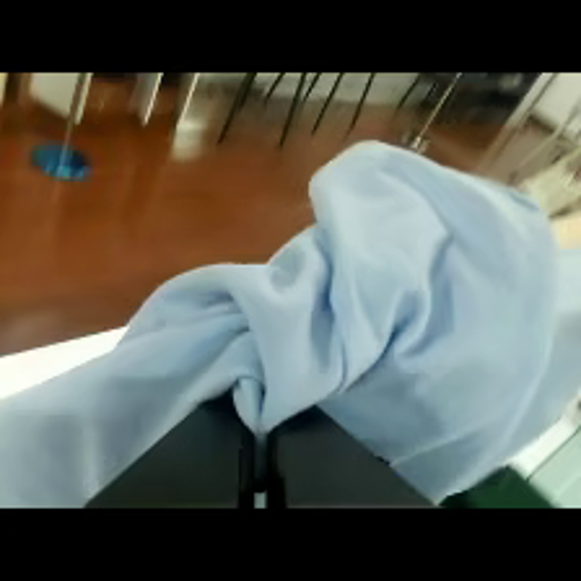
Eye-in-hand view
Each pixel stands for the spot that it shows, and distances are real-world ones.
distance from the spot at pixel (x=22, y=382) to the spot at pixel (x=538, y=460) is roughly 81.4 centimeters
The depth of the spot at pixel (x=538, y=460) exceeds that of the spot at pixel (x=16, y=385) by 26.3 centimeters.
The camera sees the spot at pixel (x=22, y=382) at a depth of 77.8 centimeters.
